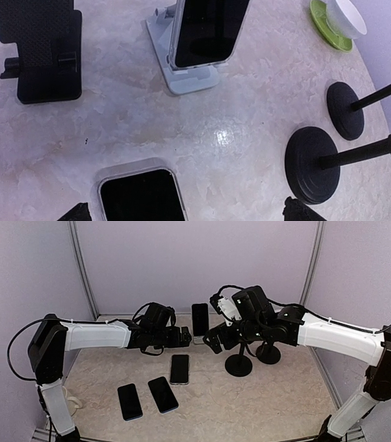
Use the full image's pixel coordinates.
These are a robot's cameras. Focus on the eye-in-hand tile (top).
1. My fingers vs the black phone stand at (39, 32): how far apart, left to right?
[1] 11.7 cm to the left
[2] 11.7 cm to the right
[1]
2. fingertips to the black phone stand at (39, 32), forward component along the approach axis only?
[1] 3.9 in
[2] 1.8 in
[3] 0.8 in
[1]
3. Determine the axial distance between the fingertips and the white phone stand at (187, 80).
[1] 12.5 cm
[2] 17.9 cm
[2]
